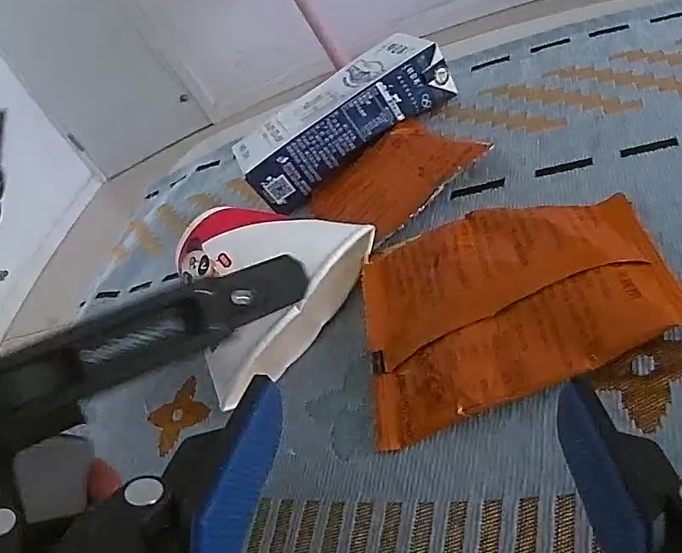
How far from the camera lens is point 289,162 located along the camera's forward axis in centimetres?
28.6

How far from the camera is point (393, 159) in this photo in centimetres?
27.1

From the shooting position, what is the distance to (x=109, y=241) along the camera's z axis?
5.796 ft

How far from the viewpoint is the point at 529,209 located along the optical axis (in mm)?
191

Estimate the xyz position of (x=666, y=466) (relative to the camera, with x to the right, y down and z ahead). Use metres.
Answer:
(0.054, 0.034, 0.074)

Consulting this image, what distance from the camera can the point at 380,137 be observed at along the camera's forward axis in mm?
294

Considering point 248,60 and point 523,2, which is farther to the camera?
point 248,60

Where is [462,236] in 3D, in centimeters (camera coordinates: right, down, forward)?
(4.6, -1.5, 19.6)

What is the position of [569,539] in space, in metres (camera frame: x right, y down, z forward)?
(0.057, 0.071, 0.118)

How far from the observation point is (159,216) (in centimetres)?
41.7

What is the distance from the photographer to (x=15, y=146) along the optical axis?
2.02m

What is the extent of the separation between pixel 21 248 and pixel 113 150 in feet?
2.01

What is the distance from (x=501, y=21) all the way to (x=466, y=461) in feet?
4.79

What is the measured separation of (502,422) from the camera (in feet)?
0.50

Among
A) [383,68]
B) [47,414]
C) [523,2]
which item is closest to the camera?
[47,414]

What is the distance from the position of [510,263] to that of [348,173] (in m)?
0.14

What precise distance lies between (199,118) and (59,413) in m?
2.02

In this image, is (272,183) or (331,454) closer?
(331,454)

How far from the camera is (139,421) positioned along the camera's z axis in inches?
10.06

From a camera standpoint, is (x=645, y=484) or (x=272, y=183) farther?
(x=272, y=183)

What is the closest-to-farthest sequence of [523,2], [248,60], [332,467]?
[332,467] < [523,2] < [248,60]

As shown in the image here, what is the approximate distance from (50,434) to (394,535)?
4.09 inches

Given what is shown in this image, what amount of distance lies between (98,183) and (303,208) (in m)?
2.43
